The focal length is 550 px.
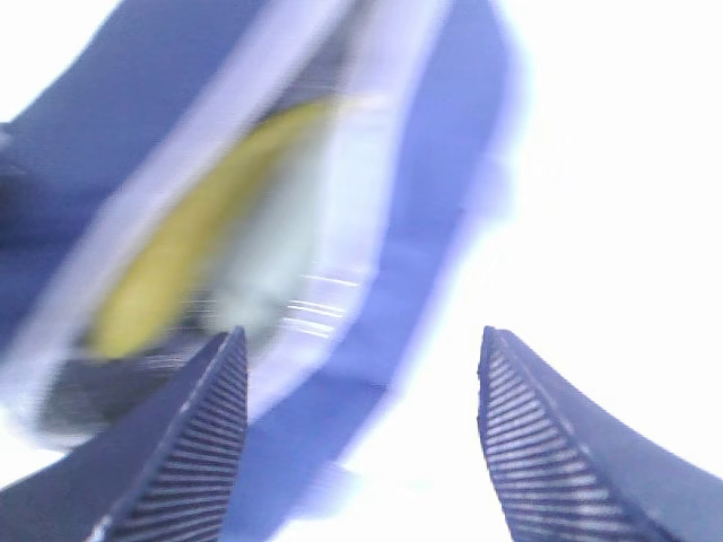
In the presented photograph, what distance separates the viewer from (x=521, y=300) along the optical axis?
0.284 meters

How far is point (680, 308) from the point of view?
255 millimetres

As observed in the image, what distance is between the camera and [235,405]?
0.110 metres

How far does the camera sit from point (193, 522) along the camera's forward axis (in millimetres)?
88

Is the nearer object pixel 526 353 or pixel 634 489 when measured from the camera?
pixel 634 489

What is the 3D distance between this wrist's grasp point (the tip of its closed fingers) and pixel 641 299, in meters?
0.193

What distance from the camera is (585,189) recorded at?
280 millimetres

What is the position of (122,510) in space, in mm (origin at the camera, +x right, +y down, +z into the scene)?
(-27, 29, 62)

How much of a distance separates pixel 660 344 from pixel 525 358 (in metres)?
0.188

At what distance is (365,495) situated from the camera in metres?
0.301

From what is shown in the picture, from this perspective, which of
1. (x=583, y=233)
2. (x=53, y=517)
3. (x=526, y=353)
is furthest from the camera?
(x=583, y=233)

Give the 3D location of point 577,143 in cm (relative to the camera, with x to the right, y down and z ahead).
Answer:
(10.9, -5.4, 28.4)

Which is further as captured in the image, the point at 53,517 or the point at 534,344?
the point at 534,344

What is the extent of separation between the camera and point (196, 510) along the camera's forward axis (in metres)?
0.089

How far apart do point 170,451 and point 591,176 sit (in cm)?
25.5

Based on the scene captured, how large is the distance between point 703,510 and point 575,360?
222 mm

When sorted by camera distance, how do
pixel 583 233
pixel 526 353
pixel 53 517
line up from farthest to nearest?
pixel 583 233, pixel 526 353, pixel 53 517

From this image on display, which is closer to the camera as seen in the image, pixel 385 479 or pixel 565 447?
pixel 565 447

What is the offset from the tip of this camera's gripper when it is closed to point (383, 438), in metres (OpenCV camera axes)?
(0.012, 0.076, 0.179)

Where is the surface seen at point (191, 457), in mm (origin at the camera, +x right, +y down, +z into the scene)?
(-27, 32, 86)

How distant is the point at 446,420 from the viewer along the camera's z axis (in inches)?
11.42

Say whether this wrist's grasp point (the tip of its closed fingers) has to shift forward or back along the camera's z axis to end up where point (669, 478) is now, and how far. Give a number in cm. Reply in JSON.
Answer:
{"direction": "back", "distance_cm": 5.3}

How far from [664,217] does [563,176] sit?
50 mm

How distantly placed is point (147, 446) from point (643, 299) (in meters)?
0.246

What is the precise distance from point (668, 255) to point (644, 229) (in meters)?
0.016

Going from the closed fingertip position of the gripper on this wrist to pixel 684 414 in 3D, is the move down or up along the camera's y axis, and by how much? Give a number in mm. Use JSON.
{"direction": "down", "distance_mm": 48}

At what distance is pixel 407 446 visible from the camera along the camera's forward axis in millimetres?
296
